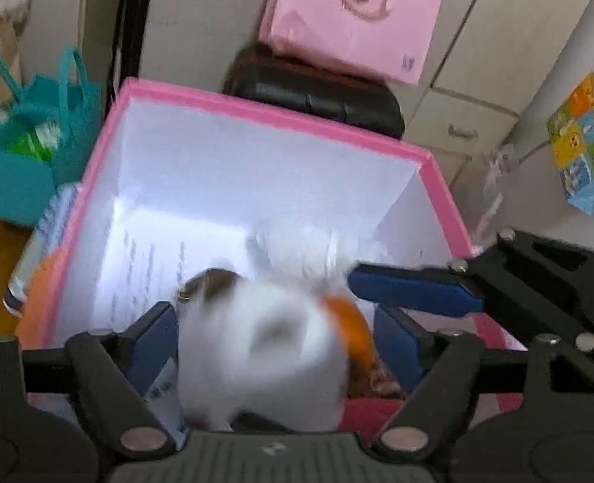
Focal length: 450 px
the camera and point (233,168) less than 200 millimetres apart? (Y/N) N
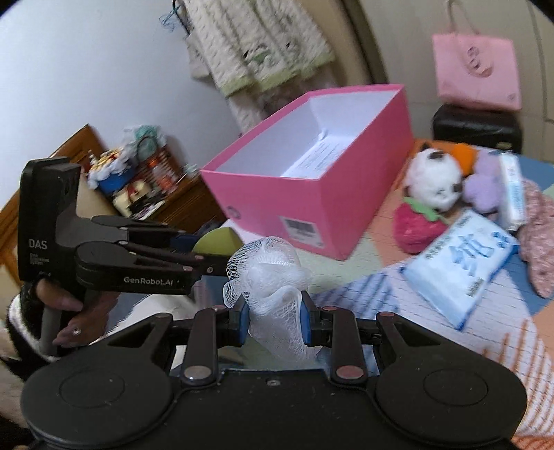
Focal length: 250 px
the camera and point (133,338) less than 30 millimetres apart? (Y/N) N
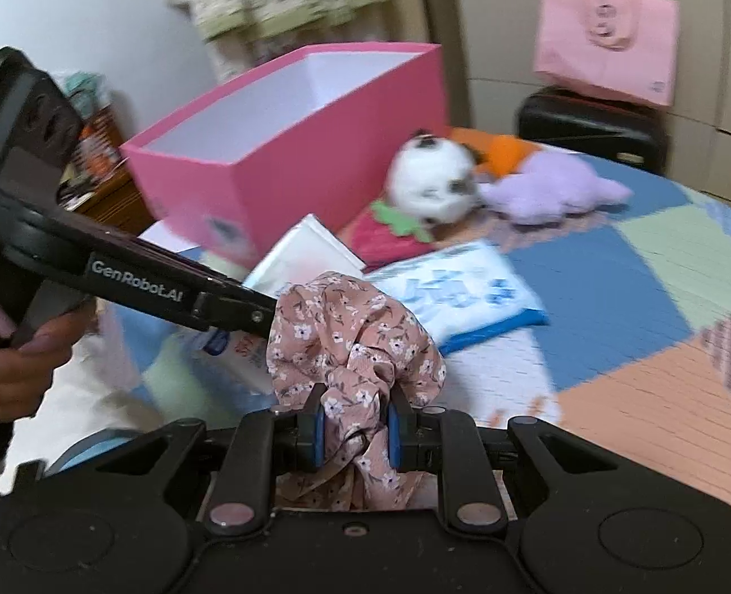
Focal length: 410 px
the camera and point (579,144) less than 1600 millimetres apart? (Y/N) Y
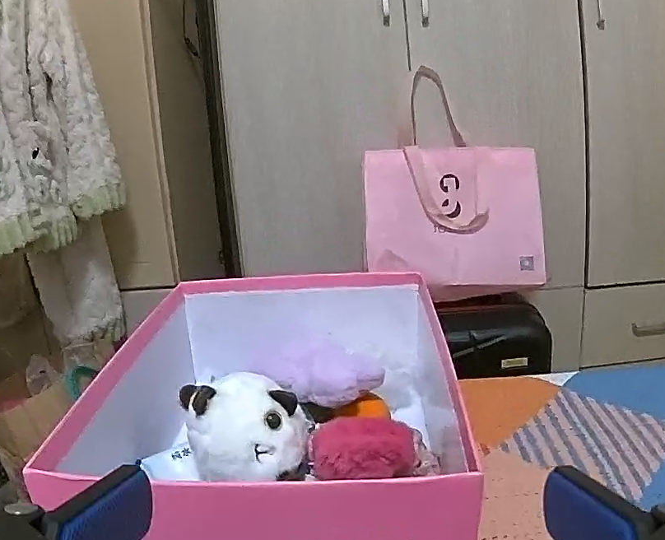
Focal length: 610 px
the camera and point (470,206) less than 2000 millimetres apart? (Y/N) Y
